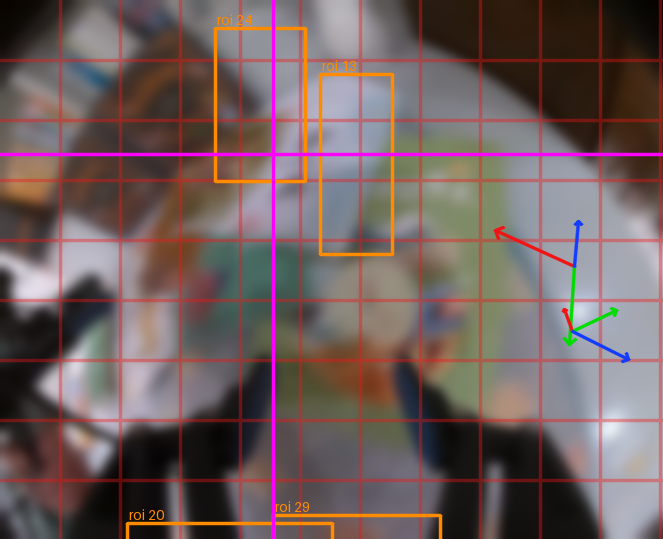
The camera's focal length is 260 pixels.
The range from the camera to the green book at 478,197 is 6 inches.
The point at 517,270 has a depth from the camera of 6 inches.
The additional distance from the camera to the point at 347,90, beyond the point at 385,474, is 5 inches.
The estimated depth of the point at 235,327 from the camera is 8 inches.
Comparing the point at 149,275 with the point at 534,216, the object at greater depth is the point at 149,275.
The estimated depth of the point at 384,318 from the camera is 6 inches.
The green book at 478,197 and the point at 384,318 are 4 inches apart.
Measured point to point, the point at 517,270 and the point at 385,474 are 7 inches apart.
